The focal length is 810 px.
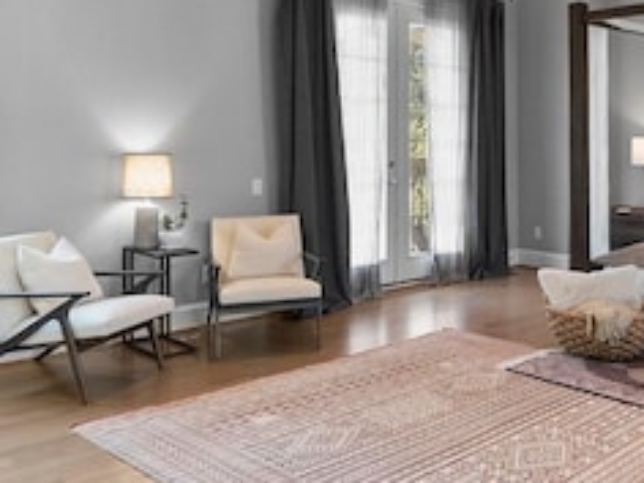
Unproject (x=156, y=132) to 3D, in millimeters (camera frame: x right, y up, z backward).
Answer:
(-1038, 748, -5662)

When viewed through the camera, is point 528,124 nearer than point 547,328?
No

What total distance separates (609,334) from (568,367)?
291 mm

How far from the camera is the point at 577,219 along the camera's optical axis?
17.1 feet

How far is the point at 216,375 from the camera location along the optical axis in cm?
485

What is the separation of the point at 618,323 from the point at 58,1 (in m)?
3.83

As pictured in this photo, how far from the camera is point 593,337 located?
4399 mm

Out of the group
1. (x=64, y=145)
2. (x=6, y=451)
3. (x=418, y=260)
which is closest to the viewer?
(x=6, y=451)

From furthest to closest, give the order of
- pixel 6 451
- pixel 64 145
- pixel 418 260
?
1. pixel 418 260
2. pixel 64 145
3. pixel 6 451

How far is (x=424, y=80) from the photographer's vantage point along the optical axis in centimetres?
706

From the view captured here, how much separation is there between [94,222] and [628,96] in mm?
4783

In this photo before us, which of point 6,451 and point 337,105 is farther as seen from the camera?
point 337,105

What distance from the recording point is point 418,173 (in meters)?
7.14

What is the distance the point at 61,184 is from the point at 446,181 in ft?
10.7

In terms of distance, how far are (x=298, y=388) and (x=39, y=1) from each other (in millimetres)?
2775

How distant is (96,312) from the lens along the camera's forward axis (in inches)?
183

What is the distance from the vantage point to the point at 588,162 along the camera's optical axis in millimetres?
5177

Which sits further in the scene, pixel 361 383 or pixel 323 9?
pixel 323 9

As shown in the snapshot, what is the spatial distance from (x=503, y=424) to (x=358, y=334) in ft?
6.58

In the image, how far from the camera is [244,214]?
6143 millimetres

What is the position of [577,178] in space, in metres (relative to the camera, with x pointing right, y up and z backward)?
(1.71, 0.41, -5.18)

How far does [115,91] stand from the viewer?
5470 millimetres

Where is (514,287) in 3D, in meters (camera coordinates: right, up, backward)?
(1.69, -0.41, -6.92)
